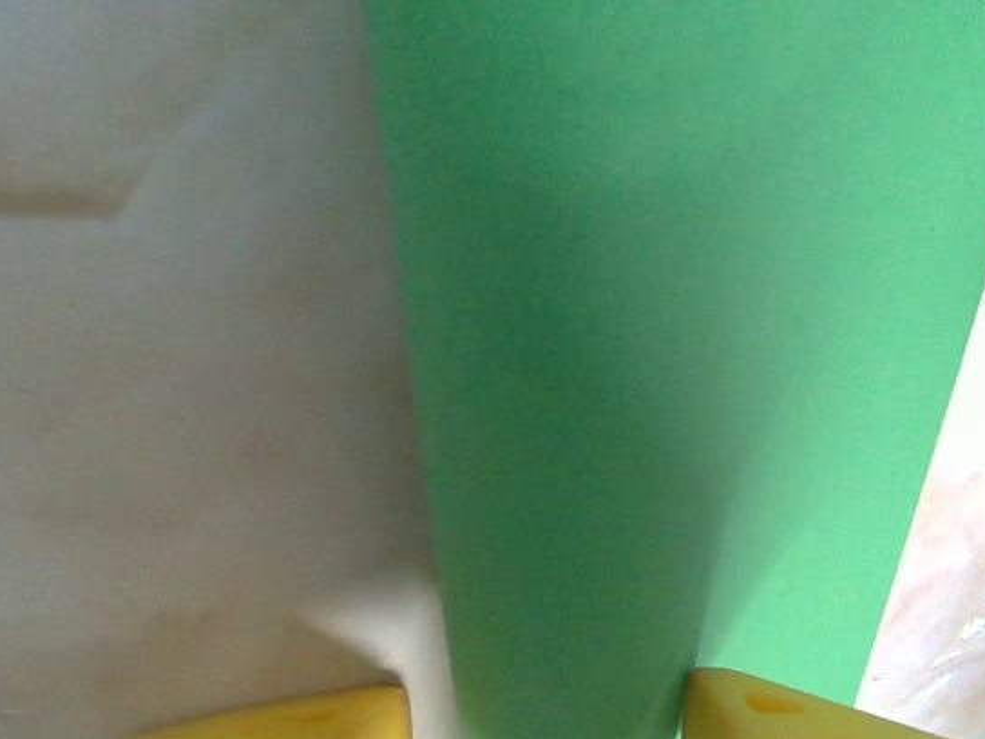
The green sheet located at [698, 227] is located 0.062 metres from the end effector's fingertips.
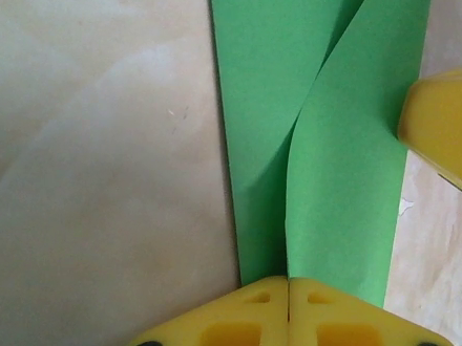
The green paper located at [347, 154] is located 0.037 metres from the end effector's fingertips.
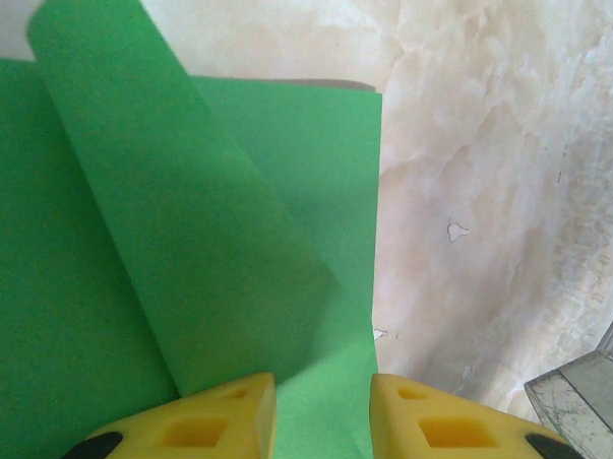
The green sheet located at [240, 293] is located 0.033 metres from the end effector's fingertips.
